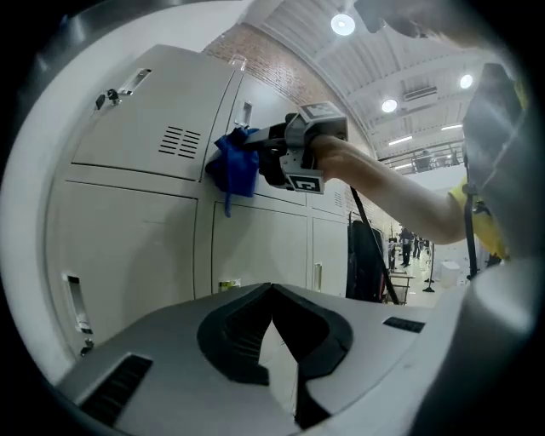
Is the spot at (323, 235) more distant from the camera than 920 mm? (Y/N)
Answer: N
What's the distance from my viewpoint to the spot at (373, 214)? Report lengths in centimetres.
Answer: The camera is 287.0 cm from the spot at (373, 214).
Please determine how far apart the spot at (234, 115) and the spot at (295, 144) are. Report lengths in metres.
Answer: roughly 0.211 m
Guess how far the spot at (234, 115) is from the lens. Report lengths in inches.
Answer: About 10.3 in.
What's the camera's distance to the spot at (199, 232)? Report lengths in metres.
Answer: The spot at (199, 232) sits about 0.201 m away.
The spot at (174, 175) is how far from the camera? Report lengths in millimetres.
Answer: 181 mm or so.
